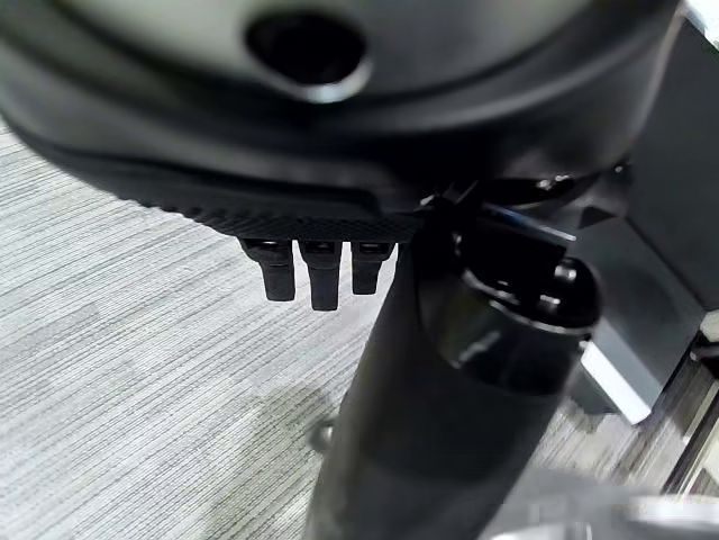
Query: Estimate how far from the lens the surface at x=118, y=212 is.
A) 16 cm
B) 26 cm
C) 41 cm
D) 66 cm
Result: D
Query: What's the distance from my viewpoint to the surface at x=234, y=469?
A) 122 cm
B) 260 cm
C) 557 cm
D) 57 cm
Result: D
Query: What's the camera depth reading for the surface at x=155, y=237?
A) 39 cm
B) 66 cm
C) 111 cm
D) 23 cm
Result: B
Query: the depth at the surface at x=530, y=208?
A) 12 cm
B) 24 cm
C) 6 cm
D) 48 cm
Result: C
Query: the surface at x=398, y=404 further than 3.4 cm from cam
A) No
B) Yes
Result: B
